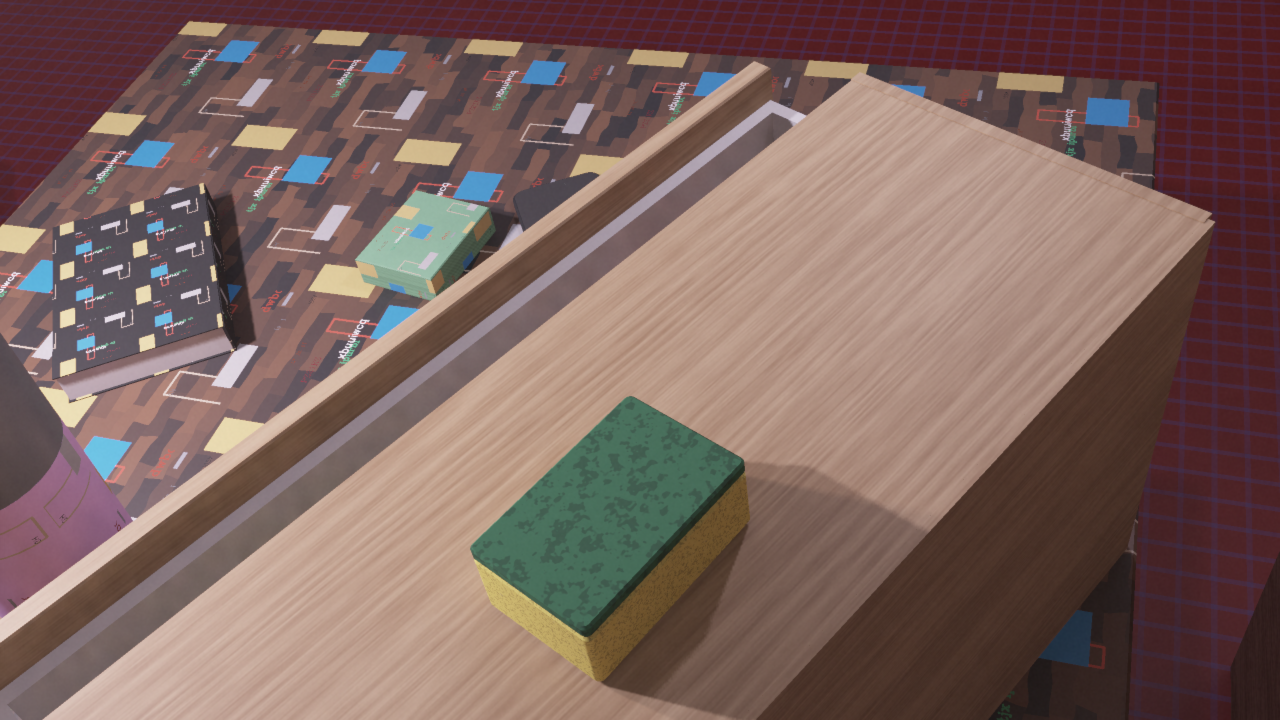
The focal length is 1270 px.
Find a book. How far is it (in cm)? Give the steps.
Position in the image: (139, 293)
Edges: (52, 318), (224, 267)
Apparent span = √((224 - 52)² + (318 - 267)²) = 179 px
Actual span ≈ 13.1 cm
Depth = focal length · actual span / apparent span = 1270 · 13.1 / 179 = 92.9 cm
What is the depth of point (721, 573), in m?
0.459
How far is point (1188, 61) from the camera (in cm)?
242.7
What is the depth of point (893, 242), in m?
0.566
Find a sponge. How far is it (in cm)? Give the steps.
Position in the image: (613, 535)
Edges: (523, 627), (699, 434)
Apparent span = √((699 - 523)² + (627 - 434)²) = 261 px
Actual span ≈ 9.2 cm
Depth = focal length · actual span / apparent span = 1270 · 9.2 / 261 = 44.8 cm
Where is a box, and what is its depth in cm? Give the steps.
Position in the image: (426, 245)
Edges: (389, 288), (465, 202)
Apparent span = √((465 - 389)² + (288 - 202)²) = 115 px
Actual span ≈ 9.1 cm
Depth = focal length · actual span / apparent span = 1270 · 9.1 / 115 = 100.5 cm
